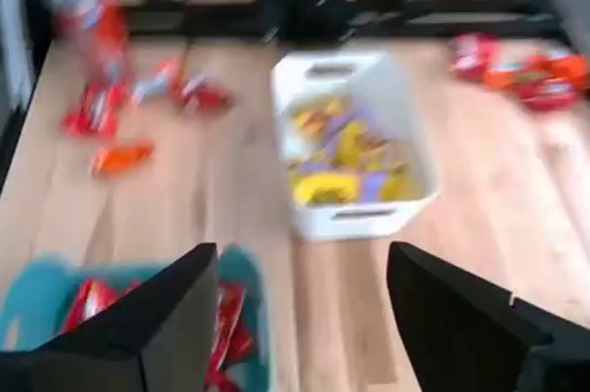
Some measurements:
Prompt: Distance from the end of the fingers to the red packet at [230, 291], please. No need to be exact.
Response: 0.30 meters.

